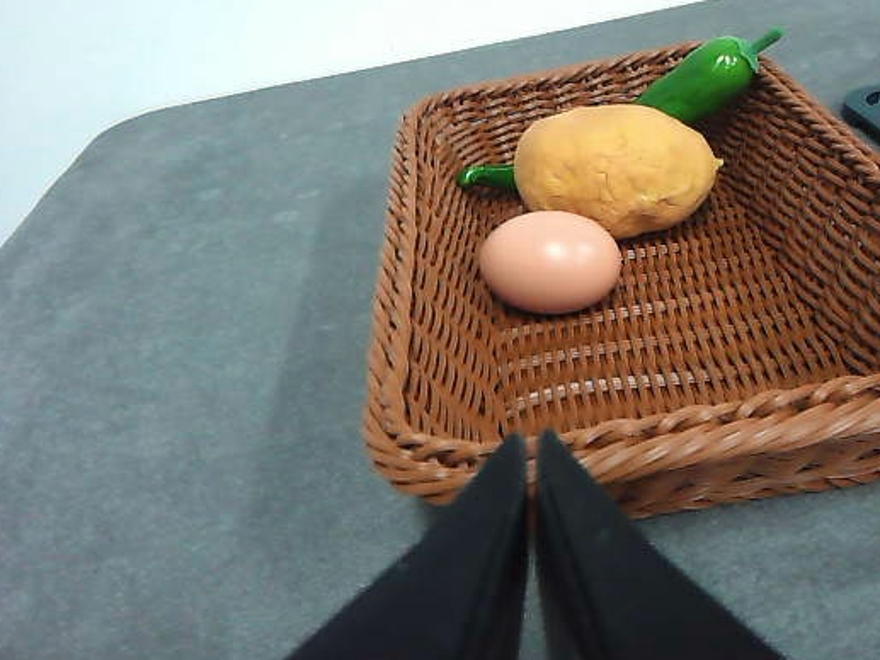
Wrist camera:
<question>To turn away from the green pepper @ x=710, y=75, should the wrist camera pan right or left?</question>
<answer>Left.</answer>
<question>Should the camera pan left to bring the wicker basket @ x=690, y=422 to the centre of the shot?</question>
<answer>No.</answer>
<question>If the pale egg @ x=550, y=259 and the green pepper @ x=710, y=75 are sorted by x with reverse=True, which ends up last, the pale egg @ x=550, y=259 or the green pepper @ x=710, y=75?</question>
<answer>The pale egg.</answer>
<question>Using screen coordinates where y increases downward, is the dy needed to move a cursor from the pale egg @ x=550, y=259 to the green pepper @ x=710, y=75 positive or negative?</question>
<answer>Negative.</answer>
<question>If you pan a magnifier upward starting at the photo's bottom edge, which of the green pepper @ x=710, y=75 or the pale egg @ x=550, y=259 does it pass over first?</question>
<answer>The pale egg.</answer>
